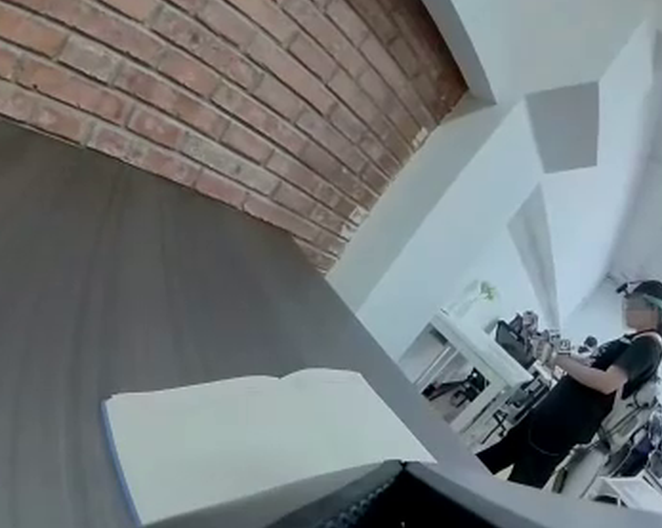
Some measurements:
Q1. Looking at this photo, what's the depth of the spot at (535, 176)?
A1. Depth: 90.3 cm.

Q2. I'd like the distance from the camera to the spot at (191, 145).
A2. 59.3 cm.

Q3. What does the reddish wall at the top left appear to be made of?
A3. The wall appears to be made of bricks joined with mortar.

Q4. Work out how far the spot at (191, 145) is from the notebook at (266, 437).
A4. Estimated: 59.5 cm.

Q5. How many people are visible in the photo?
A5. One person is visible in the photo.

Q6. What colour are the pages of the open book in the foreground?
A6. The pages are white or off-white.

